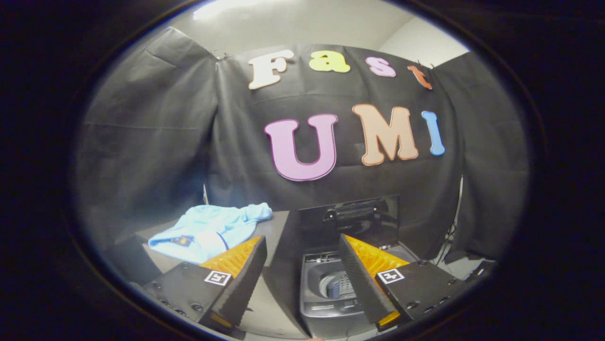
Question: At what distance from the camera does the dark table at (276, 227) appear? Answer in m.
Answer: The camera is 0.357 m from the dark table at (276, 227).

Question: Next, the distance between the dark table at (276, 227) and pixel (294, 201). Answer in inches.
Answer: Best guess: 13.7 in.

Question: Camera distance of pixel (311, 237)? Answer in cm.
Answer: The depth is 49.9 cm.

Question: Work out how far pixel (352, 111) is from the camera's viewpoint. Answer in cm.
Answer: I'd estimate 66.5 cm.

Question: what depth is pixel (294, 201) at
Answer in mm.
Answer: Maybe 704 mm.

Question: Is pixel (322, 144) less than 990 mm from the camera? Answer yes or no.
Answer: yes

